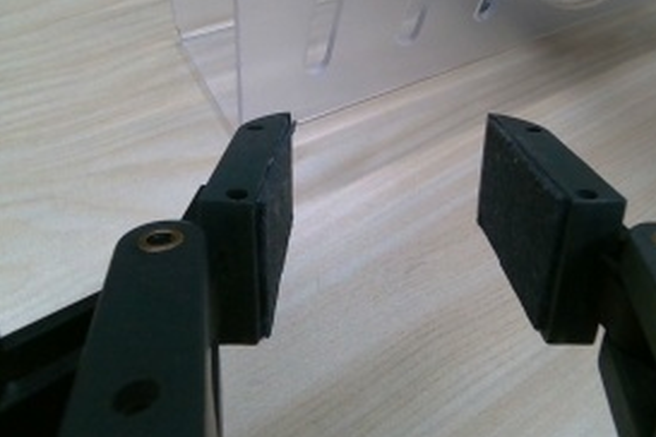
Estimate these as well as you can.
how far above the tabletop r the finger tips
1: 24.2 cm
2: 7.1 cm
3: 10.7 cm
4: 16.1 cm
2
